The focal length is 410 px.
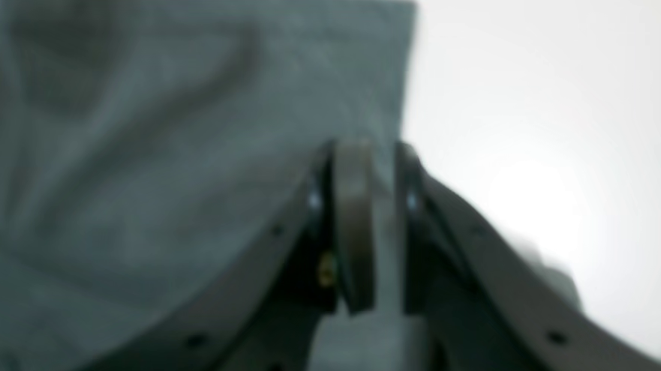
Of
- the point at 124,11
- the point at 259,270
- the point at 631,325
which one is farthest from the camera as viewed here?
the point at 631,325

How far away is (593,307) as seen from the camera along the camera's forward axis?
214 mm

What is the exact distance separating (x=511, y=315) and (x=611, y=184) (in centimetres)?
17.6

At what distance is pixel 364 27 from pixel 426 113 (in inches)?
1.75

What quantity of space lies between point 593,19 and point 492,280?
157 millimetres

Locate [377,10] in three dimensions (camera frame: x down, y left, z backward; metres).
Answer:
(-0.067, -0.018, -0.158)

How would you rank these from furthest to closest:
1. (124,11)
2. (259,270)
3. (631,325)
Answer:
(631,325)
(124,11)
(259,270)

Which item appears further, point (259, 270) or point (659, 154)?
point (659, 154)

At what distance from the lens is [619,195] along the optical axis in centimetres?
19.2

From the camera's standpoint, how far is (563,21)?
0.164m

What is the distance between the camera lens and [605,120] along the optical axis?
179 millimetres

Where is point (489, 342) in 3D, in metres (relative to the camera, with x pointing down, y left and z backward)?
(0.025, -0.025, -0.061)

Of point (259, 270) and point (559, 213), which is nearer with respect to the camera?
point (259, 270)

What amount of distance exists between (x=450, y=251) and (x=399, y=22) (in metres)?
0.114

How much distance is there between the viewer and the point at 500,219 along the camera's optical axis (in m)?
0.193

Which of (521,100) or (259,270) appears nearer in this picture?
(259,270)

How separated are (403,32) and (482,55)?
36 mm

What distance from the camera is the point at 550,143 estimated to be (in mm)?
181

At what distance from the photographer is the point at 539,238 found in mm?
198

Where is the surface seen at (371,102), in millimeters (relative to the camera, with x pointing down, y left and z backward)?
(-32, -16, -161)

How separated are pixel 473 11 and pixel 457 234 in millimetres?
122

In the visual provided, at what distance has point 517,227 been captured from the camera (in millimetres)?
195

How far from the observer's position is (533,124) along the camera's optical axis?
17.8cm
